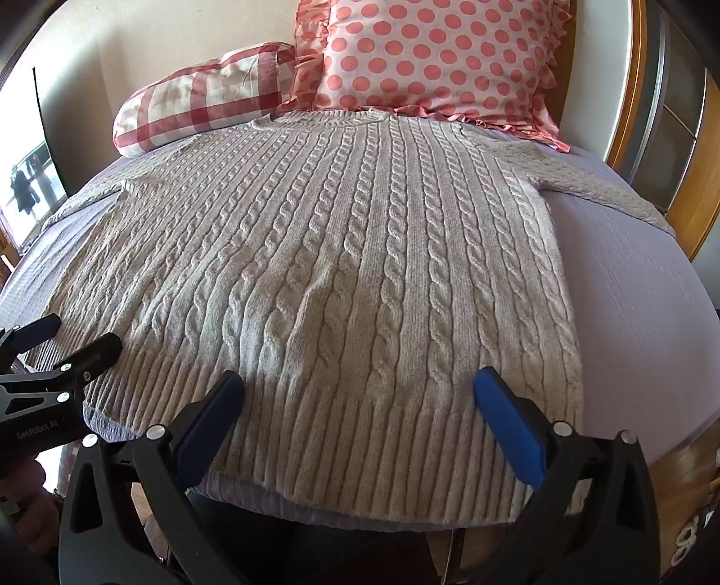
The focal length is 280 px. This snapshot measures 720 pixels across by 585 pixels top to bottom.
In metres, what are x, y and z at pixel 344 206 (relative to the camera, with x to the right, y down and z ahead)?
(-0.011, -0.062, 0.194)

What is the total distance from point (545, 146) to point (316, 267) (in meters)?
0.474

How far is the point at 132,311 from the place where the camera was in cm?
13.3

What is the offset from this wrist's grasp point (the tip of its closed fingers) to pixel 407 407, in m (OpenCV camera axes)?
(0.018, 0.009, -0.026)

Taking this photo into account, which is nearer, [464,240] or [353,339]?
[353,339]

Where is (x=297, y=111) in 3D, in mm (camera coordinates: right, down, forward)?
(-105, -308, 391)

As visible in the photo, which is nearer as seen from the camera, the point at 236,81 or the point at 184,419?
the point at 184,419

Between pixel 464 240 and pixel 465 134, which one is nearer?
pixel 464 240

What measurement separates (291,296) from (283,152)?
0.215m

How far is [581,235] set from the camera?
0.616 feet

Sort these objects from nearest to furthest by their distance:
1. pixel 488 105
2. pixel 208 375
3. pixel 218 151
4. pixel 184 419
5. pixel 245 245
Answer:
pixel 184 419 < pixel 208 375 < pixel 245 245 < pixel 218 151 < pixel 488 105

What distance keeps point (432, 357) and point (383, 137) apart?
28.1cm

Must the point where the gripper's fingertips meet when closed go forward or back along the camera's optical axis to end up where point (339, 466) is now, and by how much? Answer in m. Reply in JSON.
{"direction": "back", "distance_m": 0.040}

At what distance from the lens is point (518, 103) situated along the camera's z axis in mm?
352

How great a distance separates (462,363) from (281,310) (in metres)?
0.087

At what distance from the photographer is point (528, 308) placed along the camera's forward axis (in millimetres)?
132

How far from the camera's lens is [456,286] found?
0.143 metres

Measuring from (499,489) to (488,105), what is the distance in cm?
51.6

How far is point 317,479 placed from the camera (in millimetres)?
85

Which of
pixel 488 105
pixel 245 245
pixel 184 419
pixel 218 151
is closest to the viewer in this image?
pixel 184 419

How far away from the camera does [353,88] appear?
14.12 inches

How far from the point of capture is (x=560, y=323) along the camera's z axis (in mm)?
123

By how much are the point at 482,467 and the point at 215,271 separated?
0.556 feet

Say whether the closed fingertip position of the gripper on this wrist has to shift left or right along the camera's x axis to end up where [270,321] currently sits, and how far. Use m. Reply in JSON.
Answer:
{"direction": "left", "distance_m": 0.043}

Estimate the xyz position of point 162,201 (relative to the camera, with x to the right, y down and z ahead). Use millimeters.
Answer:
(-203, -93, 222)

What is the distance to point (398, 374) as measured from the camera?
0.112m

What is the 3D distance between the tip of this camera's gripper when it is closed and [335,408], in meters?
0.030
